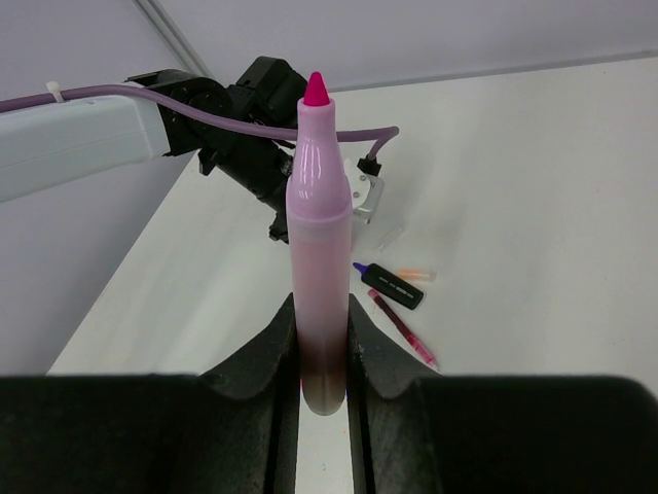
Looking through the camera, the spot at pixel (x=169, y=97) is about 0.32 m away.
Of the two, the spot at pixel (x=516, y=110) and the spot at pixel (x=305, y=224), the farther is the spot at pixel (x=516, y=110).
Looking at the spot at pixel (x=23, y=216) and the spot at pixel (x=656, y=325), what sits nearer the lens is the spot at pixel (x=656, y=325).
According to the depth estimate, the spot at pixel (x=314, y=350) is 0.11 m from the camera.
